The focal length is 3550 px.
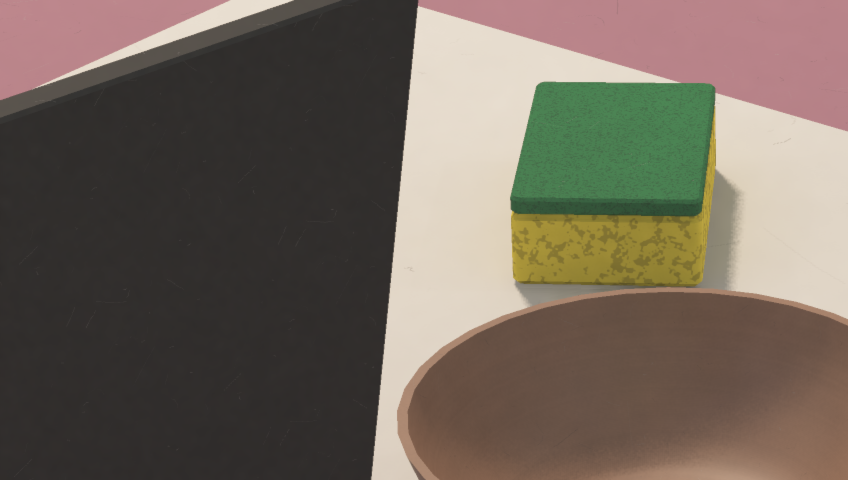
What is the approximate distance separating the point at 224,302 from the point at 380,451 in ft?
0.653

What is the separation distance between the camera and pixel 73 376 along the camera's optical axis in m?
0.854

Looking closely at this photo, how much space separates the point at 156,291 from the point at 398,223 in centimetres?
35.5

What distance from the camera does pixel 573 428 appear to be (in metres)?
1.043

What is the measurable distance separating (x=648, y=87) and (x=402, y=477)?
0.227 metres

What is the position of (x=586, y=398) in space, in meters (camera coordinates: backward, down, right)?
(-1.048, 0.047, 0.048)

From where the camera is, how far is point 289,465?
926 mm

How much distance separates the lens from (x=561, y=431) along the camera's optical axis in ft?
3.417

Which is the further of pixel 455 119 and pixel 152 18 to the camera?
pixel 152 18

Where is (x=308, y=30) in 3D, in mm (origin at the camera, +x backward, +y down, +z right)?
(-846, -50, -28)

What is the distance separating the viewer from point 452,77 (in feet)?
4.324

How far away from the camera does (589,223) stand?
3.765 feet

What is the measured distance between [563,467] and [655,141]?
181mm

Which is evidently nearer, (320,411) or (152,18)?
(320,411)

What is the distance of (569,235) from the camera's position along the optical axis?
1.150m

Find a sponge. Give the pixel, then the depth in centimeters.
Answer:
[615, 184], 115.3 centimeters

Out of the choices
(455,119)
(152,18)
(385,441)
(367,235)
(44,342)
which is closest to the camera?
(44,342)

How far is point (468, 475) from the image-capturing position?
1012 millimetres
